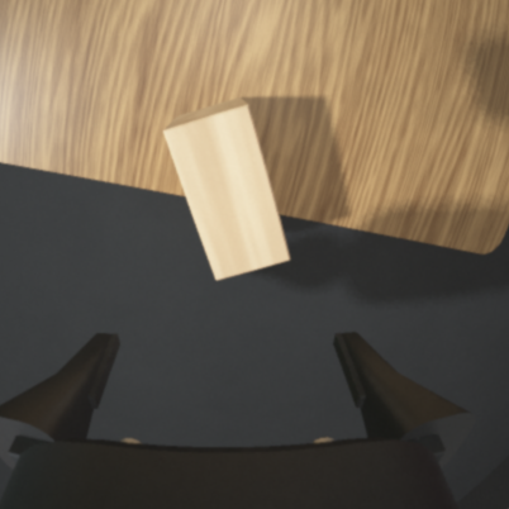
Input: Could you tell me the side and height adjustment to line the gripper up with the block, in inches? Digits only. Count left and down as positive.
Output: (0.0, -1.8)
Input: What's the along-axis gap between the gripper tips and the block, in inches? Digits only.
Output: 0.5
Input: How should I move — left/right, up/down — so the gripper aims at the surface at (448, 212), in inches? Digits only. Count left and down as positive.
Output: (-4.2, -1.0)
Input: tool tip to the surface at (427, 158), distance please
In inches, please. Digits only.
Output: 4.5
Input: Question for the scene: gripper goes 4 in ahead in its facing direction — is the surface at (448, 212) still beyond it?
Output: No.
